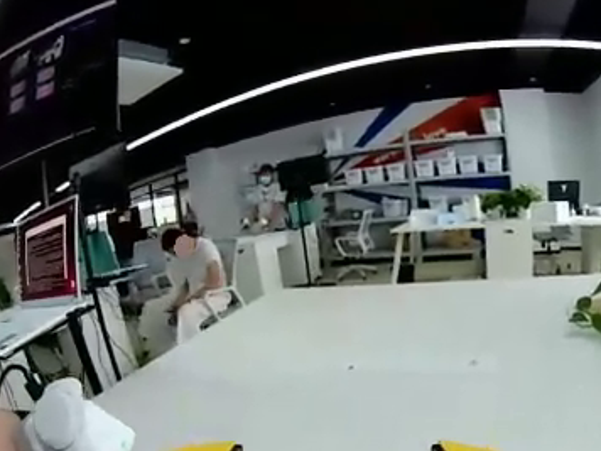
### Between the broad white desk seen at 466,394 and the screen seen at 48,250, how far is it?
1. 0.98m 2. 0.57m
1

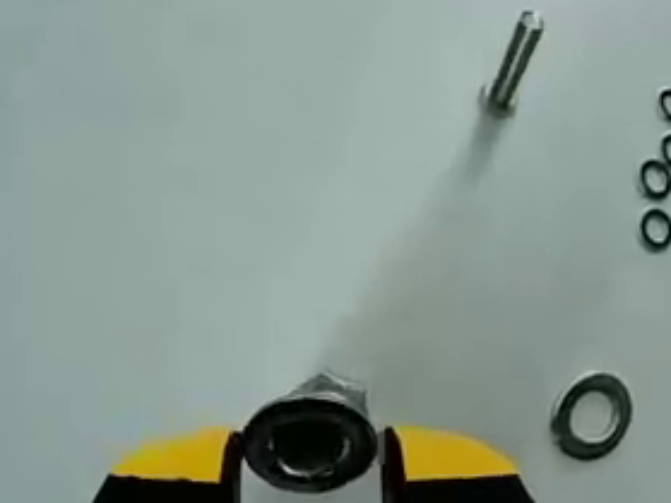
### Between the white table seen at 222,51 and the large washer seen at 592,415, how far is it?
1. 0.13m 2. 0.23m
2

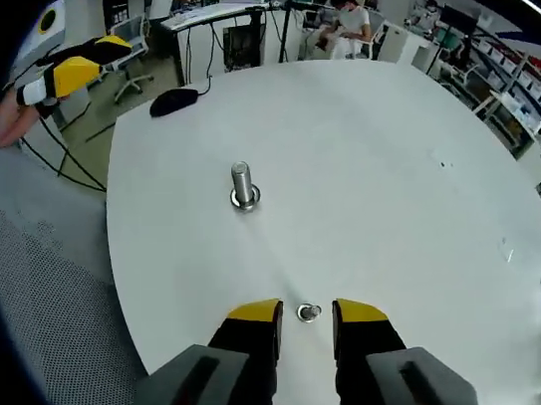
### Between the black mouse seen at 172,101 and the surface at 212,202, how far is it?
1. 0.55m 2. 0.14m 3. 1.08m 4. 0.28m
4

